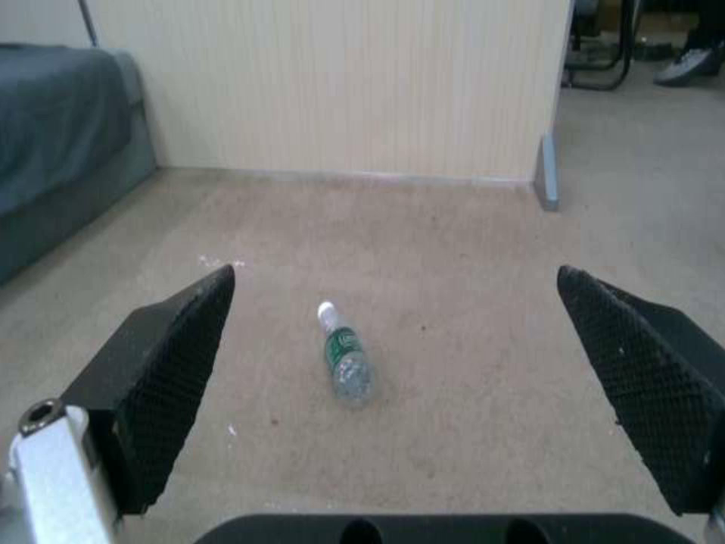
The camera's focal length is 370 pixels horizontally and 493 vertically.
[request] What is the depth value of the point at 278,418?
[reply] 52.7 centimetres.
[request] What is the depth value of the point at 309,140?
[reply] 114.5 centimetres.
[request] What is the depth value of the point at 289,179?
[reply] 115.3 centimetres.
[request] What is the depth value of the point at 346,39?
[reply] 99.7 centimetres.
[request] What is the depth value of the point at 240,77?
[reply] 109.6 centimetres.
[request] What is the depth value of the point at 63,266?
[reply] 84.8 centimetres.
